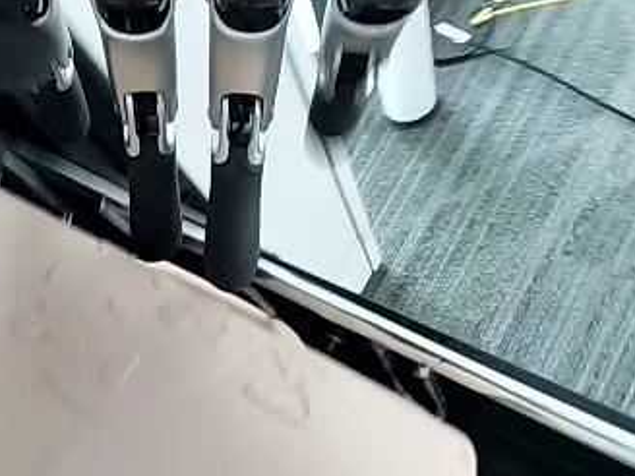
Seen from the camera, the point at (x=531, y=339) lies at a depth of 62.9 centimetres.
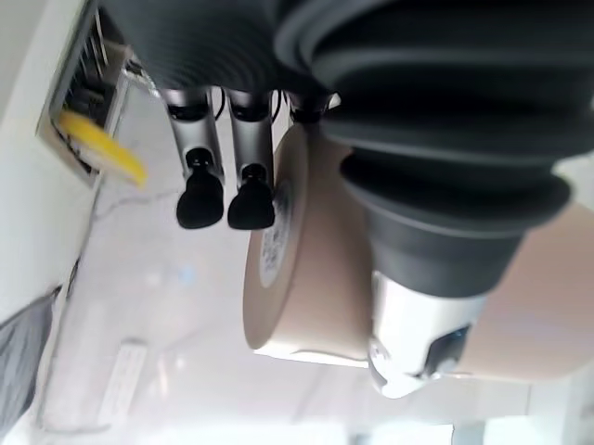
Seen from the camera, the point at (x=47, y=311) lies at a depth of 56.6 centimetres.
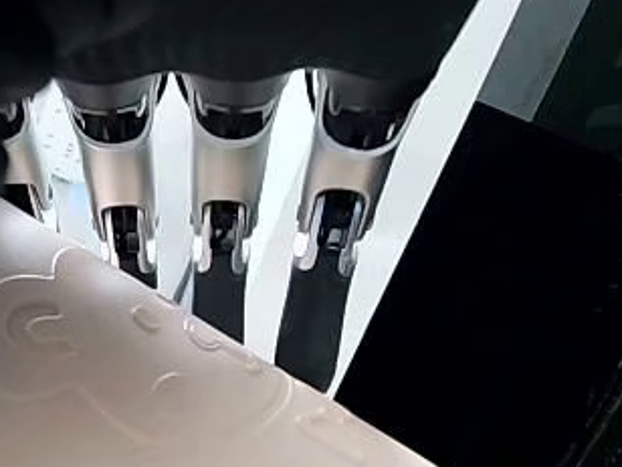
Seen from the camera, the point at (x=81, y=124) lies at a depth of 12.9 centimetres.
